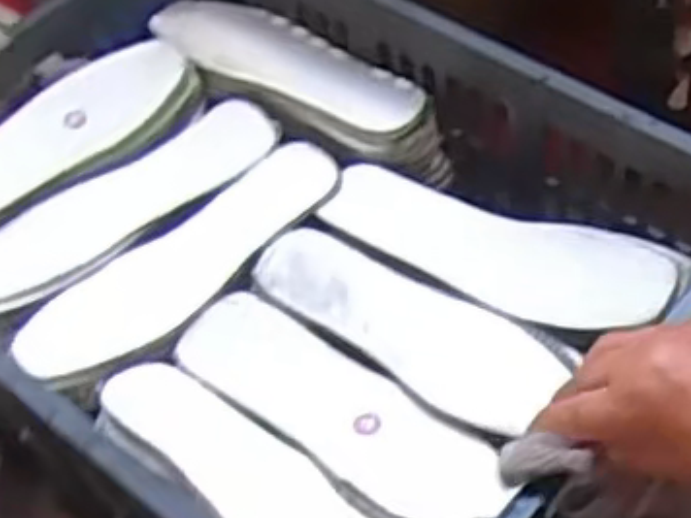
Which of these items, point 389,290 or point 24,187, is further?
point 24,187

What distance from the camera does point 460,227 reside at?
0.693m

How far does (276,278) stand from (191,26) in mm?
246

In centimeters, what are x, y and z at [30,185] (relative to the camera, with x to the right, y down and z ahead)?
(-20.4, -4.7, 75.7)

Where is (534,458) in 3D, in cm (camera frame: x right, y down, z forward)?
(8.4, 8.9, 49.4)

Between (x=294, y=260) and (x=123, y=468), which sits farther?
(x=294, y=260)

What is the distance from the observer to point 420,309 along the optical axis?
66.7cm

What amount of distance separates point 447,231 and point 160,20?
29.3cm

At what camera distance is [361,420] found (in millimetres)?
613

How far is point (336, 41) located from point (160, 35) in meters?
0.128

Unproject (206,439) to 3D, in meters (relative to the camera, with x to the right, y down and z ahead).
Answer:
(-0.077, 0.100, 0.627)

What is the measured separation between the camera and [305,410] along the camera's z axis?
0.625 m

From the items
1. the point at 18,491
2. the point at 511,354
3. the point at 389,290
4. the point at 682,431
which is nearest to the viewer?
the point at 682,431

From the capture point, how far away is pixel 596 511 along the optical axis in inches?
19.81

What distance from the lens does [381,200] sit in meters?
0.726

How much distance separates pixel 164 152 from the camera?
0.774 m

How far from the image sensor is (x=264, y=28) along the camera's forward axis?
2.772 ft

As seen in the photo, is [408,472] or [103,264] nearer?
[408,472]

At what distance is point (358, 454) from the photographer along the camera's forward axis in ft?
1.966

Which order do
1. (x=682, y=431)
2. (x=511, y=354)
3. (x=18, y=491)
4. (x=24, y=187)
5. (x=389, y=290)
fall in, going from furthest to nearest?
1. (x=18, y=491)
2. (x=24, y=187)
3. (x=389, y=290)
4. (x=511, y=354)
5. (x=682, y=431)

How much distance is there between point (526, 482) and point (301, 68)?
403mm

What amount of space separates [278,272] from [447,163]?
6.44 inches

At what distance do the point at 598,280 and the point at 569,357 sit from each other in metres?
0.053
